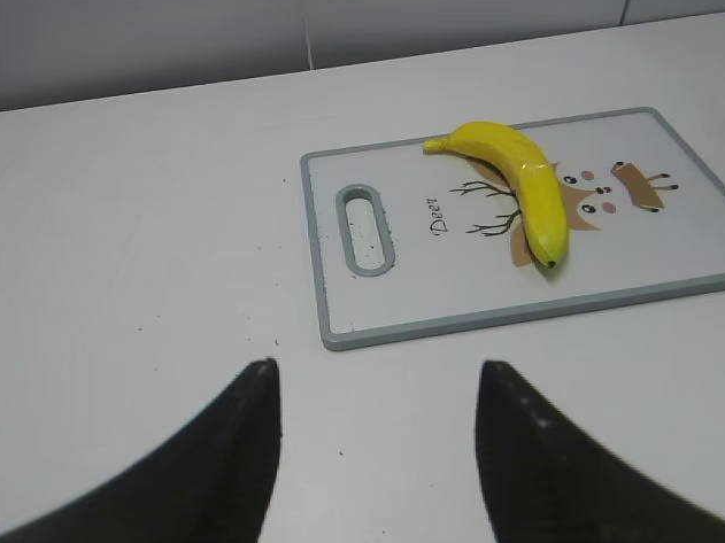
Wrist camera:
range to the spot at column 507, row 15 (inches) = 27.5
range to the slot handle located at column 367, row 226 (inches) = 19.7
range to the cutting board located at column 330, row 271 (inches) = 18.4
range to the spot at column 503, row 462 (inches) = 4.0
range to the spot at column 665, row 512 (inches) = 2.7
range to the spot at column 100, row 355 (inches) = 16.9
